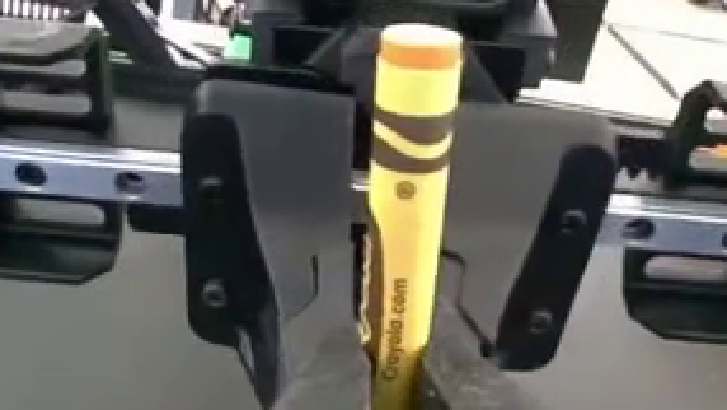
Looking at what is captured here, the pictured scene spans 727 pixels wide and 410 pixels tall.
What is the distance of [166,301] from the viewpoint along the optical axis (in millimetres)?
337

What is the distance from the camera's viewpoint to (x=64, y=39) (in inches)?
6.08

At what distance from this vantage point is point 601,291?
408 millimetres

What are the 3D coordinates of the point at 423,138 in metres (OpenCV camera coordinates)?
(0.006, -0.007, 0.090)

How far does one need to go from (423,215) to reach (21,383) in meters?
0.233

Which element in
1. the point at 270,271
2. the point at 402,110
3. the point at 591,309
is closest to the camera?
the point at 402,110

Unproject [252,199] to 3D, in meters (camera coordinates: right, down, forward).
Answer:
(-0.019, -0.001, 0.141)

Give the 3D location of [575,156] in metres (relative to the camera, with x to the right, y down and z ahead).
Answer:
(0.038, -0.008, 0.150)

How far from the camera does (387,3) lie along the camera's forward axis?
16.3 centimetres

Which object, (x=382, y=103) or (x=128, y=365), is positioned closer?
(x=382, y=103)

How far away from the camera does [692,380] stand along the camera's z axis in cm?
35.0

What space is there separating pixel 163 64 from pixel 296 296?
0.424 m

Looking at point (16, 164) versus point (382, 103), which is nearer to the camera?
point (382, 103)

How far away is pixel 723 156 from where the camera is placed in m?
0.177

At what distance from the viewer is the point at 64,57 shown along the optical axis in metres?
0.152

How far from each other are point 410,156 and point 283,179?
55 mm

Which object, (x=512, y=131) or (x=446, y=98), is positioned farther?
(x=512, y=131)

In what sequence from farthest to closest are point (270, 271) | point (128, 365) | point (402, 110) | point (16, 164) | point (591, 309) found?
point (591, 309)
point (128, 365)
point (16, 164)
point (270, 271)
point (402, 110)

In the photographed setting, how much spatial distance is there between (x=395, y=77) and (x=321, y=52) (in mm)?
75

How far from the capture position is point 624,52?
3.677m

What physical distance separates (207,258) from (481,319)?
0.052 meters

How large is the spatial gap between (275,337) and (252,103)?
0.040m

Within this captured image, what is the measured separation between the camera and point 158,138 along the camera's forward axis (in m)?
0.480
